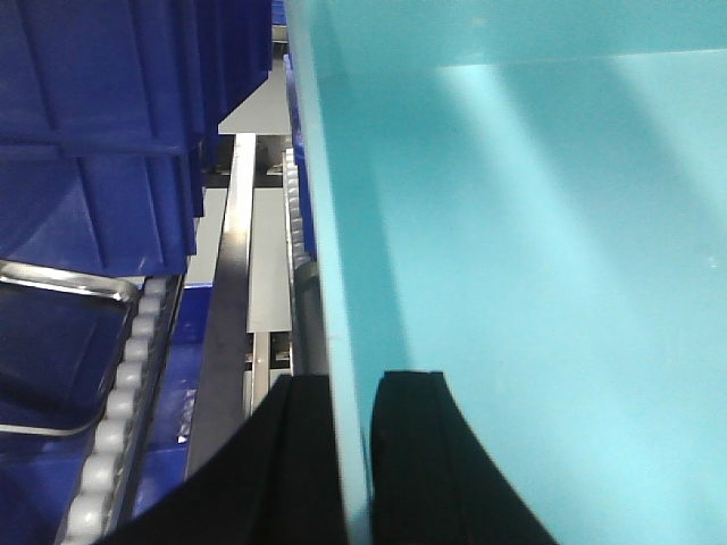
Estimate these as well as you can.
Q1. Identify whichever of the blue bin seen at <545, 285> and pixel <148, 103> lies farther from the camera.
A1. Pixel <148, 103>.

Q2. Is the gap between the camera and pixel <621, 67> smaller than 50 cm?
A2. Yes.

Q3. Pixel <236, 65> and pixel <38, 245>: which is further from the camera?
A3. Pixel <236, 65>.

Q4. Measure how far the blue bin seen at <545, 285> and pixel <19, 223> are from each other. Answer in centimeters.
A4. 54.1 cm.

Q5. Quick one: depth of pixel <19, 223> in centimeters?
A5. 56.8 cm.

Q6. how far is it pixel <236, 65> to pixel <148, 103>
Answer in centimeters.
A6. 22.1 cm.

